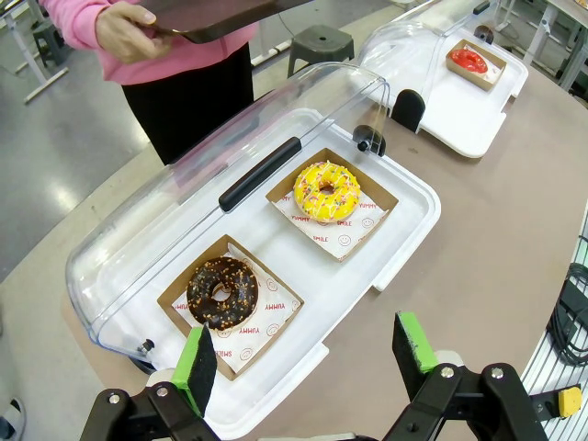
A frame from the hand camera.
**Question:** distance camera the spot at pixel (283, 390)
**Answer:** Along the camera's viewing axis, the spot at pixel (283, 390) is 35 centimetres out.

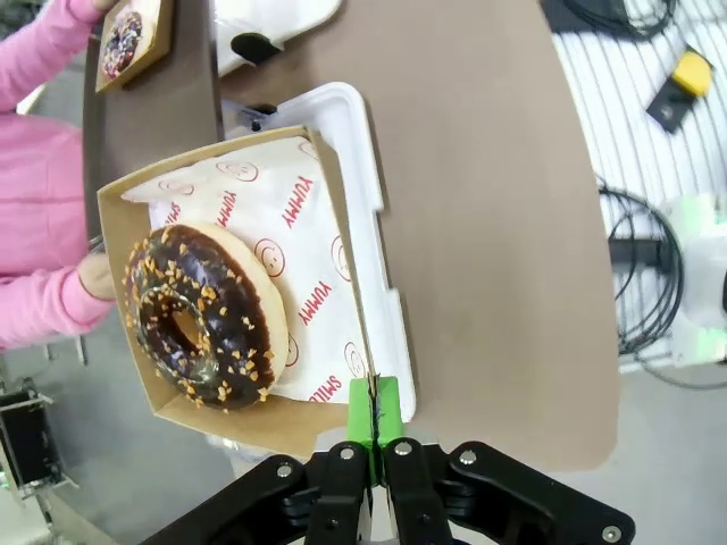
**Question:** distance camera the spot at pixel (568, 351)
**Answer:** Along the camera's viewing axis, the spot at pixel (568, 351) is 43 centimetres out.

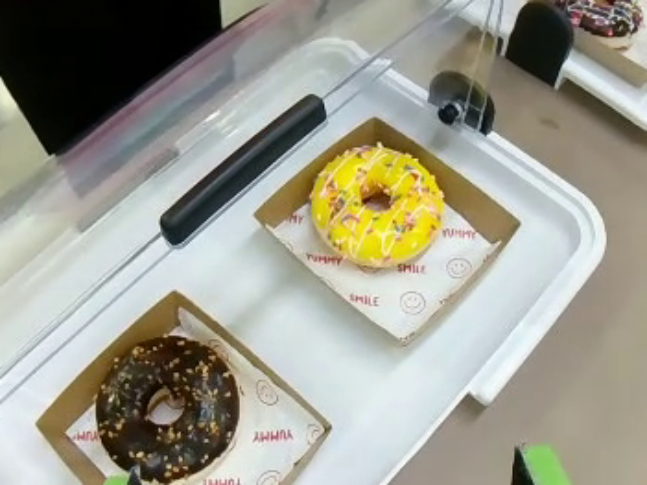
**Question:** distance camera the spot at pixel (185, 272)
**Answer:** Along the camera's viewing axis, the spot at pixel (185, 272) is 47 centimetres out.

